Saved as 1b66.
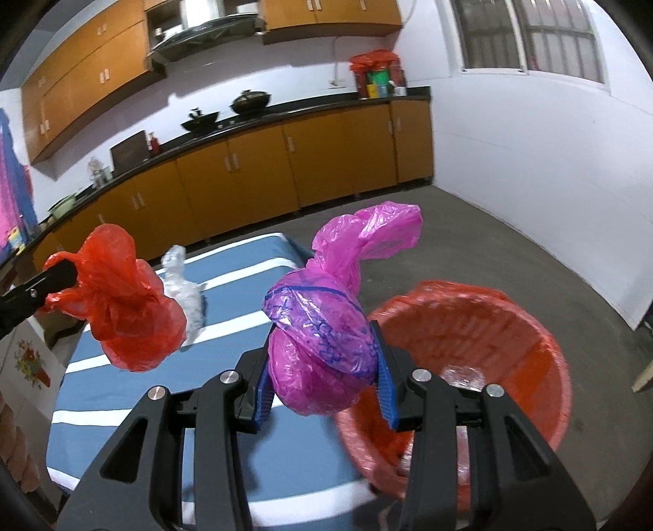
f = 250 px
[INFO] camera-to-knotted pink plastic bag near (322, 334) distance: 87 millimetres
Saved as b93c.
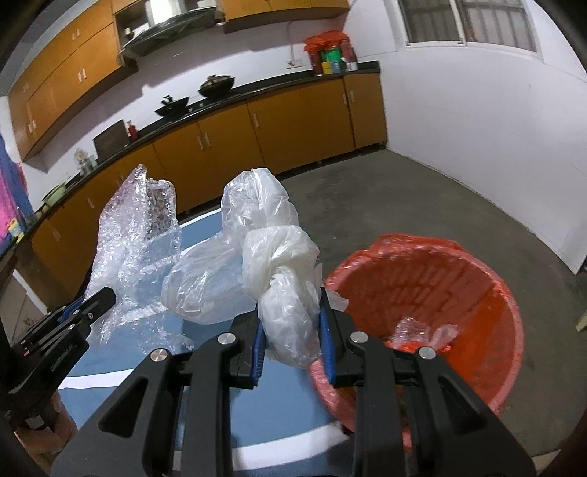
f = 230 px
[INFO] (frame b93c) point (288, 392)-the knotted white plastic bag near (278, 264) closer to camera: the knotted white plastic bag near (278, 264)
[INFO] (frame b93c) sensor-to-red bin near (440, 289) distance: 303 millimetres
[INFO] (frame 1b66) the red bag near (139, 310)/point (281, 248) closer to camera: the red bag near (139, 310)
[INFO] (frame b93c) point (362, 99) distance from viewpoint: 1546 millimetres
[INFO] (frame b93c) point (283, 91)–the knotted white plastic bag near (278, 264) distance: 1675 millimetres
